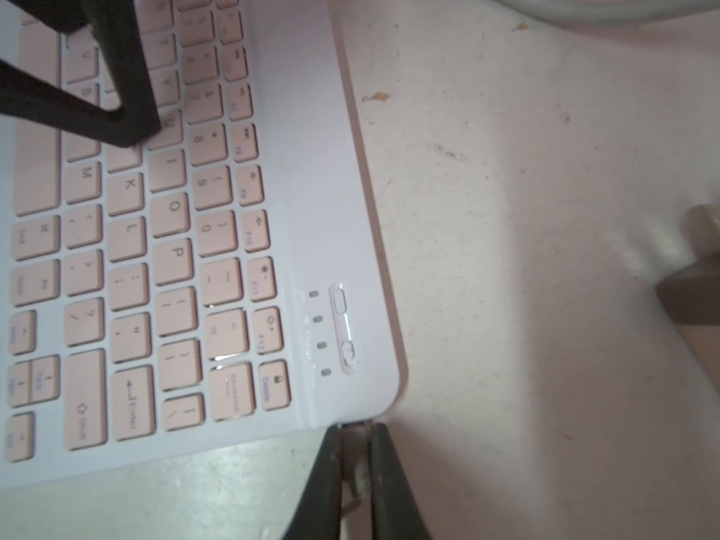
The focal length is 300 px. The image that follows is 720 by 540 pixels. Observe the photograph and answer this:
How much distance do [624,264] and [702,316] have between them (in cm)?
2.3

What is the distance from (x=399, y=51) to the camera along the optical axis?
0.401ft

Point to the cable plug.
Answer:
(358, 474)

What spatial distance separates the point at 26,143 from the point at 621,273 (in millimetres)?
234

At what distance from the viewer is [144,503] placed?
0.098 meters

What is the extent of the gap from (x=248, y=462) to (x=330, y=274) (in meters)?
0.063

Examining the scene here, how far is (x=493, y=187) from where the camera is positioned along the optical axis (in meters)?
0.110

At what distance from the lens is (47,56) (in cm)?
13.3

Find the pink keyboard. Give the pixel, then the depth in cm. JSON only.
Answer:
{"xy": [316, 187], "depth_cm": 11.3}

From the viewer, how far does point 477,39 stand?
0.396 ft

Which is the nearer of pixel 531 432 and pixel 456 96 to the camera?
pixel 531 432

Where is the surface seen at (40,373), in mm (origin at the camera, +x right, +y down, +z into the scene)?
(-113, 34, 107)

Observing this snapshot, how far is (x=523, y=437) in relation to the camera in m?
0.093

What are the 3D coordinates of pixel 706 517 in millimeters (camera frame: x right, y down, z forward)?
(103, 68, 89)

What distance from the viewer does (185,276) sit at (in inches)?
4.31

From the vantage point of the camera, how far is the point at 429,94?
0.118 m

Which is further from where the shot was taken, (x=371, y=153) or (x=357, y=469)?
(x=371, y=153)

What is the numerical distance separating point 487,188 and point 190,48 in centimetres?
13.5
